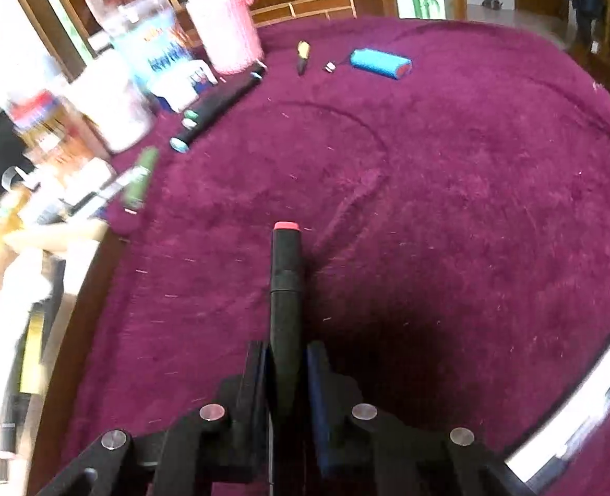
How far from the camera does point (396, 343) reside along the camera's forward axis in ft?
0.492

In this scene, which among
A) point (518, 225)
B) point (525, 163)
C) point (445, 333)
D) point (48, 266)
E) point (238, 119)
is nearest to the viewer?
point (445, 333)

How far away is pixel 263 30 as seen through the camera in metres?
0.508

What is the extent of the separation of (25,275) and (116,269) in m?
0.119

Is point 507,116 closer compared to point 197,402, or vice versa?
point 197,402

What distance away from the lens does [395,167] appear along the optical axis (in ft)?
0.735

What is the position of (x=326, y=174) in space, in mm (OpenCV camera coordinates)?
(17, -54, 234)

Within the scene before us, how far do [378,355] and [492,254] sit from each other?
0.091 metres

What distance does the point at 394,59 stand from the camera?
0.306 m

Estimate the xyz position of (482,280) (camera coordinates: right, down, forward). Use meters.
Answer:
(0.099, 0.017, 0.158)

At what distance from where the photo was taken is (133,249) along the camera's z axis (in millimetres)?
232

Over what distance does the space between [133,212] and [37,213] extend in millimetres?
151

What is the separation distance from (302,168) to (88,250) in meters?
0.178

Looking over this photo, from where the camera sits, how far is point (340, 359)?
0.497ft

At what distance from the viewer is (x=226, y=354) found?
165 millimetres

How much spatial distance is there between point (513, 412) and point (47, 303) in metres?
0.332

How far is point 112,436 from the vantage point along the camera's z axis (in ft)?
0.191

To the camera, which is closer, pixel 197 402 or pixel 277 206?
pixel 197 402

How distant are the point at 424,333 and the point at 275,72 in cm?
37.3

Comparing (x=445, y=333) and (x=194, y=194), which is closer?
(x=445, y=333)

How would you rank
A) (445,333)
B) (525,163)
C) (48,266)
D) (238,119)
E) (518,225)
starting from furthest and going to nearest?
(238,119), (48,266), (525,163), (518,225), (445,333)

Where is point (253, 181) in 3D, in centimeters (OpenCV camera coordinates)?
(-4.0, -5.3, 24.7)

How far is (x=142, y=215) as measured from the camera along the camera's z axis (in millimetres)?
256
